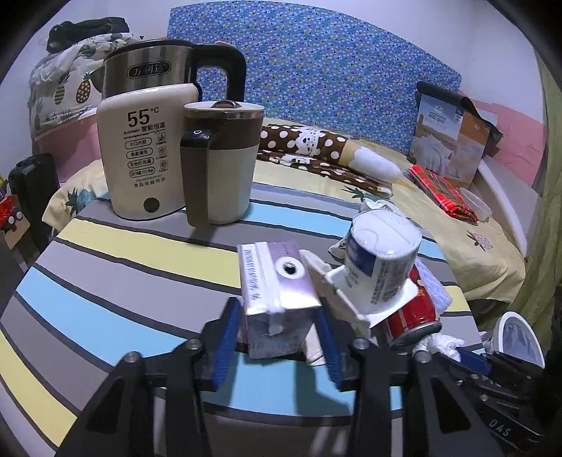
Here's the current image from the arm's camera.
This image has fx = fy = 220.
Q: Estimate the distance between the camera and the striped table at pixel (x=105, y=281). I need it in centimetres.
A: ~15.7 cm
Q: is the red cartoon can at pixel (x=413, y=312) further away than 30 cm from cam
Yes or no?
A: No
Q: Distance, the spot at (x=139, y=255) to the spot at (x=389, y=269), in centimetres?
A: ~21.9 cm
